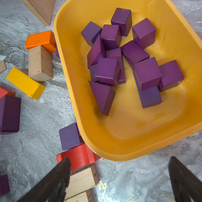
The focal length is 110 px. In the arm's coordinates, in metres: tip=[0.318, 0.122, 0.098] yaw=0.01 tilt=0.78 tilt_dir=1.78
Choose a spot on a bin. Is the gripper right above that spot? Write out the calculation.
Bin: pixel (139, 126)
Spot straight below the gripper: (122, 159)
Offset right in the image ≈ 0.017 m
Offset up in the image ≈ 0.035 m
Image right, in the arm's axes = (cos(yaw), sin(yaw)) = (cos(0.01), sin(0.01)) = (1.000, 0.010)
Image up, in the arm's axes = (-sin(yaw), cos(yaw)) = (-0.010, 1.000)
Move = offset right × image right + offset up × image up = 0.017 × (1.000, 0.010) + 0.035 × (-0.010, 1.000) = (0.017, 0.035) m
Target = tip + move = (0.318, 0.122) + (0.017, 0.035) = (0.335, 0.157) m
Distance to move = √(0.017² + 0.035²) = 0.039 m
Lined up (within 0.02 m)? 0.039 ≥ 0.02, so no
